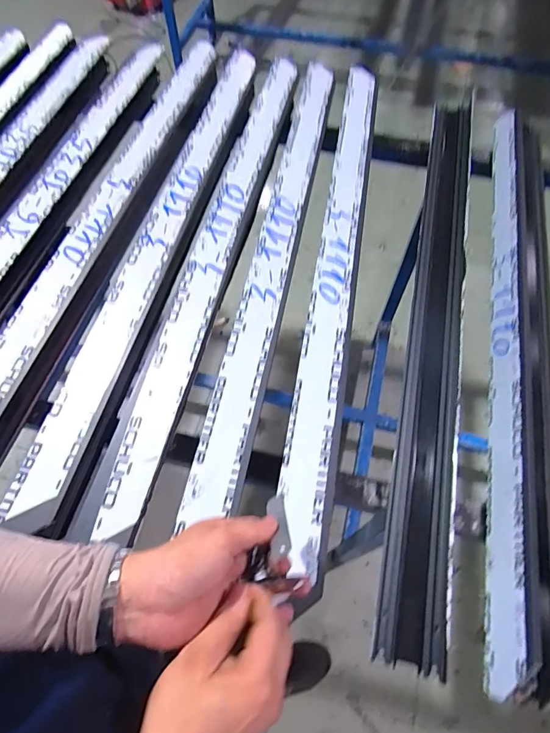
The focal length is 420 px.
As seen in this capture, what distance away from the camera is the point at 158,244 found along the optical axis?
2.256ft

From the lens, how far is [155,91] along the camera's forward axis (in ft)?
3.092

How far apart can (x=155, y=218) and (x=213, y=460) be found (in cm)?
43.3

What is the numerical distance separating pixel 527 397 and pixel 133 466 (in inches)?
20.63

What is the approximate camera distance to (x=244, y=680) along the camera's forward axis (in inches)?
11.35

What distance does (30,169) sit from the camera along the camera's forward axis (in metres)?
0.782

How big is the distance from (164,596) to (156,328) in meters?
0.386

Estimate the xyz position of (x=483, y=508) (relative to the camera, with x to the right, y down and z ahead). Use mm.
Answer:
(276, 188, 561)

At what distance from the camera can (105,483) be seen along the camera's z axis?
0.504 meters

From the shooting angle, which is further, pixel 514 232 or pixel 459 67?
pixel 459 67

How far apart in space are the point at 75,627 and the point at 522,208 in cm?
86.2

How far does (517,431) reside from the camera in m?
0.564

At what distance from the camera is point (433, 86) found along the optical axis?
237.5 cm

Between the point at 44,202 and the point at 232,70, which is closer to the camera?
the point at 44,202

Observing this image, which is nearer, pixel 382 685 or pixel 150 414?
pixel 150 414

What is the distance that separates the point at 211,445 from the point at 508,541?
0.378m

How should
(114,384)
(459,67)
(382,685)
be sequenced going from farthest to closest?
(459,67) > (382,685) > (114,384)

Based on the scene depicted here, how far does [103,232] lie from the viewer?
27.98 inches

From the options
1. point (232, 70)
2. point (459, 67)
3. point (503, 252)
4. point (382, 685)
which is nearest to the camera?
point (503, 252)

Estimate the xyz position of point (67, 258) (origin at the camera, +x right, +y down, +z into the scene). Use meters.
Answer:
(-0.330, -0.171, 0.675)

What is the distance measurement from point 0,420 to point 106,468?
16.6 cm

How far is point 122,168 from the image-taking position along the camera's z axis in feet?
2.585

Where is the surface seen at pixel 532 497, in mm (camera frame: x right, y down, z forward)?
(312, 159, 514)
